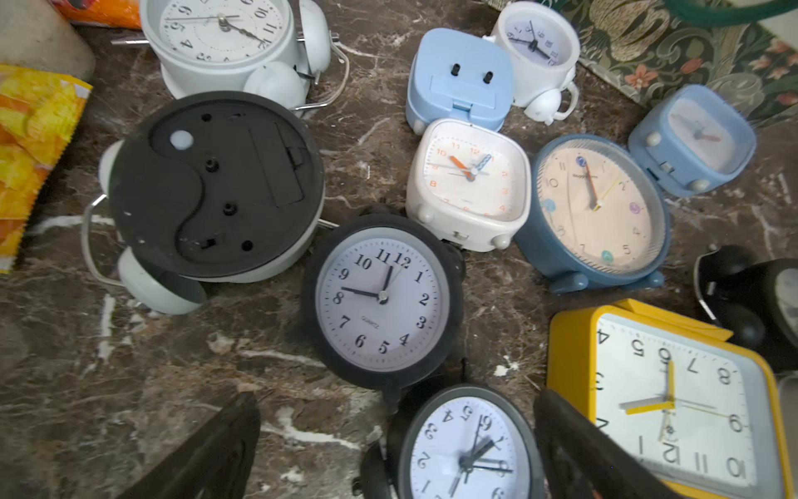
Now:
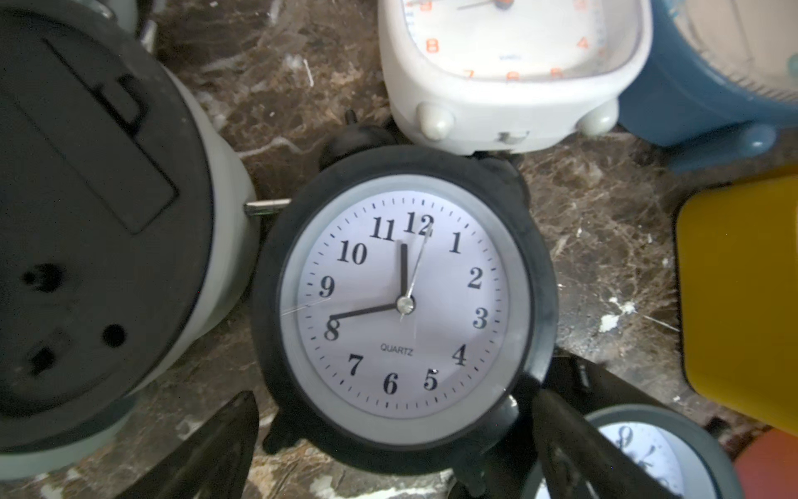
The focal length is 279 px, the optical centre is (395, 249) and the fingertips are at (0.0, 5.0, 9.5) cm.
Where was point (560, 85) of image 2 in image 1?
[485, 219]
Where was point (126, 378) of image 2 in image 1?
[244, 267]
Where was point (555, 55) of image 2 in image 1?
[488, 208]
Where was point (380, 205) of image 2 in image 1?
[385, 244]
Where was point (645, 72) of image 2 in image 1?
[534, 232]
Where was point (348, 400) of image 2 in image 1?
[333, 341]
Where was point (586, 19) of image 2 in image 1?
[506, 198]
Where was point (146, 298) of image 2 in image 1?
[269, 235]
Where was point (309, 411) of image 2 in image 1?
[317, 328]
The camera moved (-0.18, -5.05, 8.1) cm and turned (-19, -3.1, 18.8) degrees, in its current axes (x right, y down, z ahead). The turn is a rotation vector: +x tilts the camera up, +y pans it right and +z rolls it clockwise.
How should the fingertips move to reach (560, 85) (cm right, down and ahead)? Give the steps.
In image 1: (485, 219)
Lens distortion: small
Corrected for the turn = (485, 219) rotated by (19, 3.1, -18.8) degrees = (481, 82)
Disparity in x = 481 - 560 = -79 px
Pixels from centre = 481 - 395 = 86 px
Depth = (focal length * move right - pixels from centre * move ahead) / disparity = (279 * (-0.18) - 86 * 8.1) / (-79) = (-50.22 - 696.6) / (-79) = -746.82 / (-79) = 9.5 cm
Right of the camera: about 5.6 cm
Down from the camera: about -5.2 cm
From the fingertips = (right, down, depth) - fingertips = (5.6, -5.2, 9.5) - (0.0, 5.0, 9.5) = (5.6, -10.2, 0.0) cm
Between the fingers? no
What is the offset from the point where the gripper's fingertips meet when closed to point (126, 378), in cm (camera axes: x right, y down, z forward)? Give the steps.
In image 1: (244, 267)
Lens distortion: small
Corrected for the turn = (244, 267) rotated by (19, 3.1, -18.8) degrees = (261, 221)
Disparity in y = 221 - 378 = -157 px
Pixels from centre = 221 - 249 = -28 px
Depth = (focal length * move down - pixels from centre * move ahead) / disparity = (279 * (-5.05) - (-28) * 8.1) / (-157) = (-1408.95 - (-226.8)) / (-157) = -1182.15 / (-157) = 7.5 cm
Right of the camera: about -7.3 cm
Down from the camera: about 3.3 cm
From the fingertips = (right, down, depth) - fingertips = (-7.3, 3.3, 7.5) - (0.0, 5.0, 9.5) = (-7.3, -1.7, -2.0) cm
Between the fingers? no
